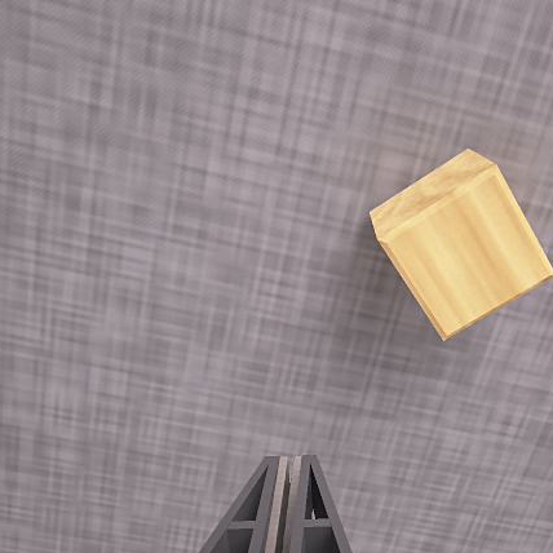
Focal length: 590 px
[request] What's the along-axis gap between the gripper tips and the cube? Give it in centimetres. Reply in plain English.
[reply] 4.5 cm or so.
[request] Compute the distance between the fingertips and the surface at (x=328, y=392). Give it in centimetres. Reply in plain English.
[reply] 8.0 cm in a straight line.
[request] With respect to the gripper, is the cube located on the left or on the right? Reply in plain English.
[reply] Looks like right.
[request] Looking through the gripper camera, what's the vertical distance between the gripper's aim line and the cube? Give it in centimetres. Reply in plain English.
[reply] Approximately 2.9 cm up.
